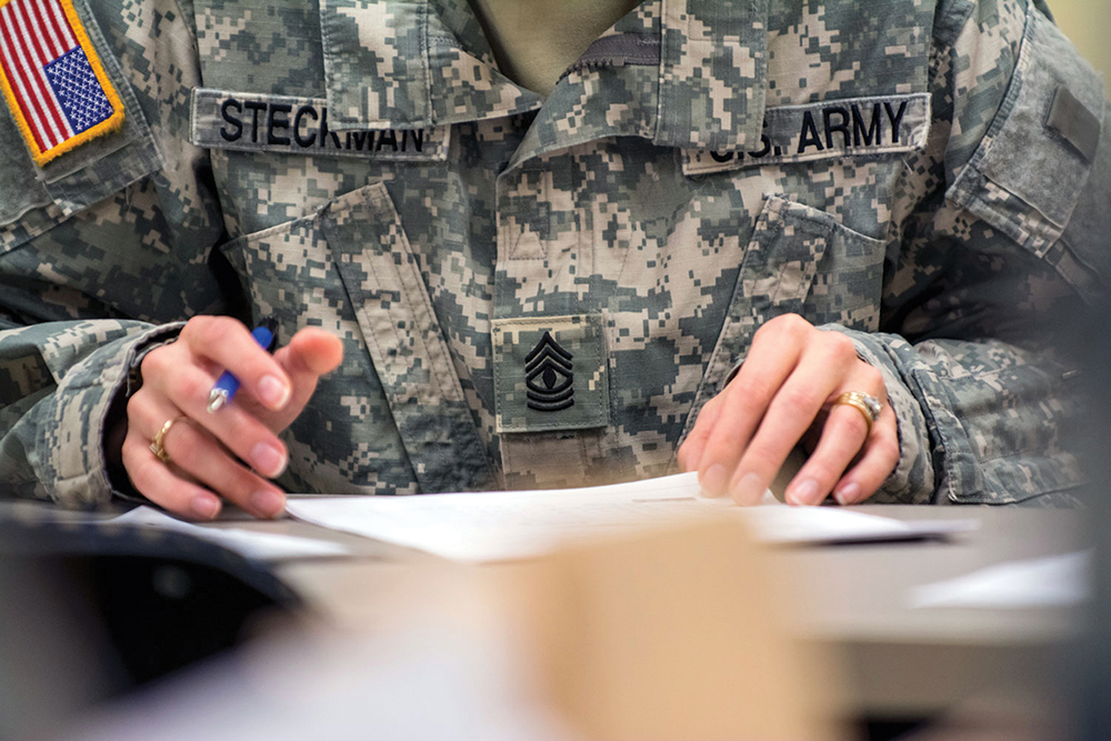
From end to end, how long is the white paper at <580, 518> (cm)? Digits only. 24.3
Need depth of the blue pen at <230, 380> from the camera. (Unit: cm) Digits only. 47.1
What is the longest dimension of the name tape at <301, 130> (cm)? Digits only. 13.8
